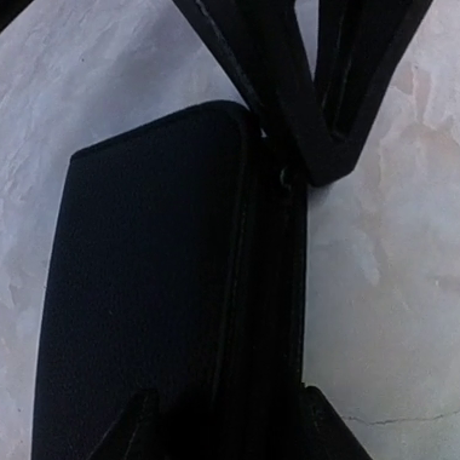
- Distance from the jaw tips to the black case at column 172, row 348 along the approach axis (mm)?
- 16 mm
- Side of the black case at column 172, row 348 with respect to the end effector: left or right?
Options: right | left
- left
